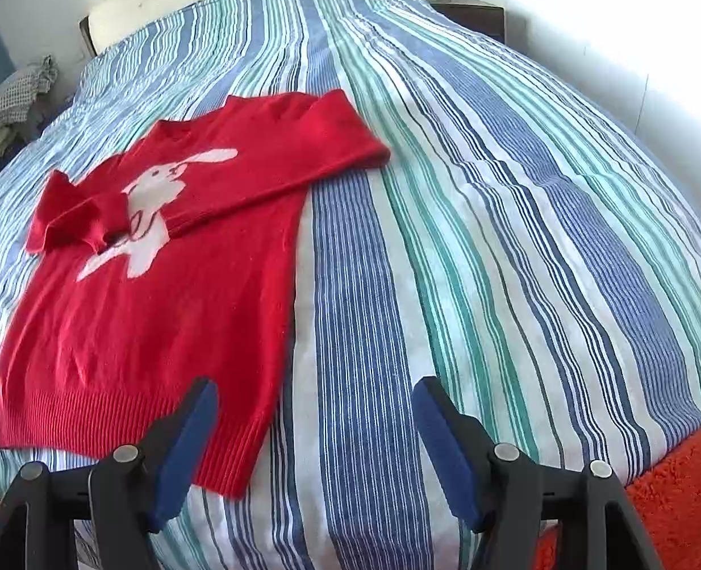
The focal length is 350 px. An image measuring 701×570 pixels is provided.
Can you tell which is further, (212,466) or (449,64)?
(449,64)

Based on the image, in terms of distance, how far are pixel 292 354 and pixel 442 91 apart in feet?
1.27

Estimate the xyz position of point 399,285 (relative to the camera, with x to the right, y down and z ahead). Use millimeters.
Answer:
(33, 0, 234)

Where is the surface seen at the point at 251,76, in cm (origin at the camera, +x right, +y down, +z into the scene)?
(-18.4, -41.3, 58.1)

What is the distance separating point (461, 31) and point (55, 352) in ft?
3.14

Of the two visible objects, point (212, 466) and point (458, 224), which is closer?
point (212, 466)

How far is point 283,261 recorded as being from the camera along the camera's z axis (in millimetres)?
251

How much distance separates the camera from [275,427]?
183 millimetres

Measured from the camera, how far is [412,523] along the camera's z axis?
15.1 cm

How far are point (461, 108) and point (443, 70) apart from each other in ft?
0.43

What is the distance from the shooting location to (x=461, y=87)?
402mm

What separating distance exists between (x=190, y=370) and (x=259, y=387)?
0.168 feet

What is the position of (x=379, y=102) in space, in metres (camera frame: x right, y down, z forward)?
(0.042, -0.236, 0.412)

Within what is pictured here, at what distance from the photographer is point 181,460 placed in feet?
0.24

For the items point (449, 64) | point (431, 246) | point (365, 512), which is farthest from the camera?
point (449, 64)

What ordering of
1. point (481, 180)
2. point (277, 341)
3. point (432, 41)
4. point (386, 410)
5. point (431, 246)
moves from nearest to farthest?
point (386, 410) < point (277, 341) < point (431, 246) < point (481, 180) < point (432, 41)

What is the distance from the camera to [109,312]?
239 mm

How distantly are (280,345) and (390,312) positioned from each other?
0.237 ft

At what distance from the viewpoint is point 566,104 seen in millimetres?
357

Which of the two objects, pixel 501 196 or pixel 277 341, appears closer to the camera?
pixel 277 341

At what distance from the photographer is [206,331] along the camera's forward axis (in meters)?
0.22

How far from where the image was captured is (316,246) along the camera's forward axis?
265 millimetres

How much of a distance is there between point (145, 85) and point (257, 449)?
1192 mm
